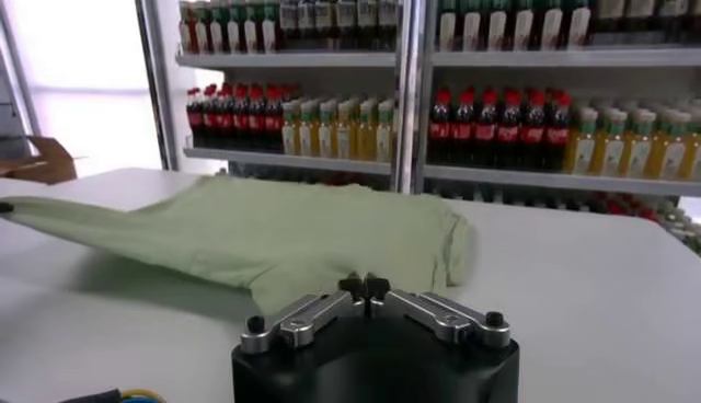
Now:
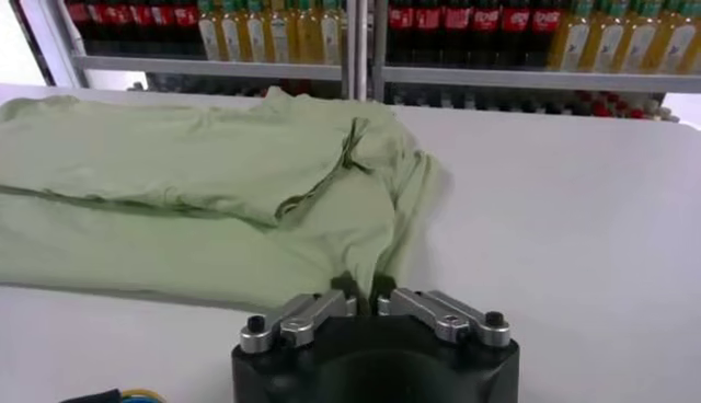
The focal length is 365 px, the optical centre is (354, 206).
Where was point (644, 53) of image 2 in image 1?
[644, 163]
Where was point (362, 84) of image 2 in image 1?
[406, 178]
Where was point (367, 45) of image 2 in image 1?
[412, 147]
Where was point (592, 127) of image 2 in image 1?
[578, 217]
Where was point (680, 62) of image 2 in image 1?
[678, 172]
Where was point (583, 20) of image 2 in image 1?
[588, 136]
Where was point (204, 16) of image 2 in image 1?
[286, 124]
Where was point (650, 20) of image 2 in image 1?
[645, 138]
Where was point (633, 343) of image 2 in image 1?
[570, 334]
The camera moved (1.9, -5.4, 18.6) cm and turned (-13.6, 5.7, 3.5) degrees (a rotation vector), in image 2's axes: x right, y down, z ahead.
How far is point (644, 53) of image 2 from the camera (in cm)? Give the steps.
In image 1: (644, 163)
Lens distortion: small
With the camera's turn undone = (644, 163) rotated by (13.6, -5.7, -3.5) degrees = (599, 61)
Disparity in x = 599 - 644 = -45 px
Pixels from centre = 599 - 354 = 245 px
Depth = (focal length * move right - pixels from centre * move ahead) / disparity = (365 * 1.9 - 245 * 18.6) / (-45) = (693.5 - 4557) / (-45) = -3863.5 / (-45) = 85.9 cm
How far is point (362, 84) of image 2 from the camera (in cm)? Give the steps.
In image 1: (406, 178)
Lens distortion: small
With the camera's turn undone = (406, 178) rotated by (13.6, -5.7, -3.5) degrees = (366, 86)
Disparity in x = 366 - 362 = 4 px, too small to triangulate
Depth by eye ~ 91.5 cm
